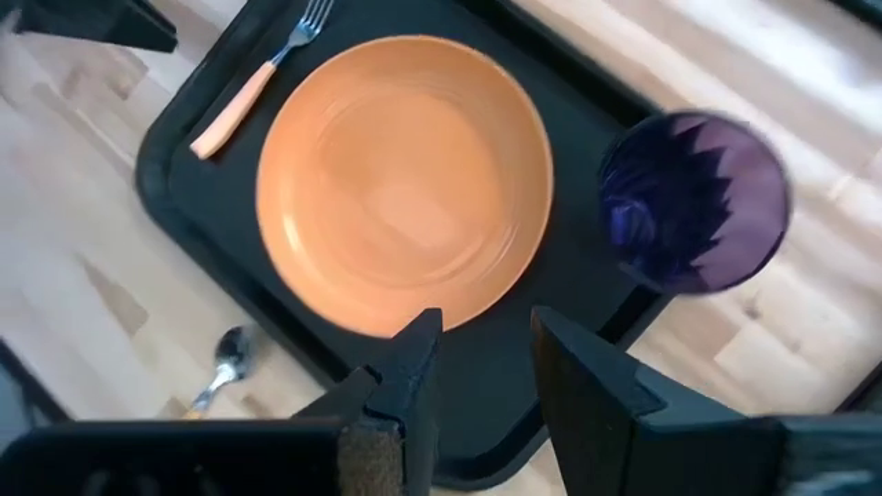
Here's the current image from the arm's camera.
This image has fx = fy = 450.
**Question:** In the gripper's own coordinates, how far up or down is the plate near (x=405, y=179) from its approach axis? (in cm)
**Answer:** Down: 3 cm

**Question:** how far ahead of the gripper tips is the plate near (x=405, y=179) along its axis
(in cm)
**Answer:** 30 cm

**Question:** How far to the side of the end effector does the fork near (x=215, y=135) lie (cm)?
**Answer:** Left: 23 cm

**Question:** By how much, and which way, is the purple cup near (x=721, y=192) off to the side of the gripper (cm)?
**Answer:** Right: 13 cm

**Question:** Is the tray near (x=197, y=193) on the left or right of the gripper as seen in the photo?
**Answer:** Left

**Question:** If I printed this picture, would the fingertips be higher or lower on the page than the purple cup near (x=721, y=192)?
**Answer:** Lower

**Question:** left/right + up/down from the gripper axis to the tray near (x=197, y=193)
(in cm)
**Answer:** Left: 26 cm / down: 5 cm

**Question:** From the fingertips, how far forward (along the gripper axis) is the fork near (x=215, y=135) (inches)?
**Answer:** 13 in

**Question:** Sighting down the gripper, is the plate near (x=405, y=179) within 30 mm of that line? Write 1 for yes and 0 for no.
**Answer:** 0

